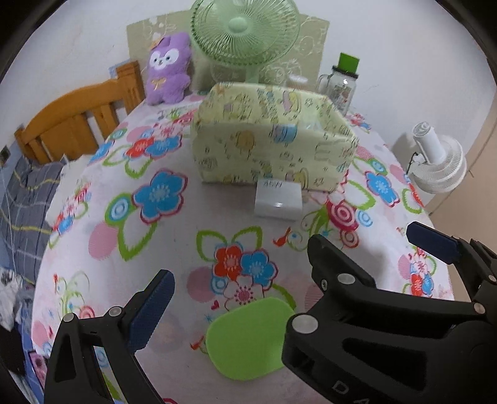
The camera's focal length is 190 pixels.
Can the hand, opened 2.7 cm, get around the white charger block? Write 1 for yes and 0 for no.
0
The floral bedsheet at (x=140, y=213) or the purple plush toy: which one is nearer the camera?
Should be the floral bedsheet.
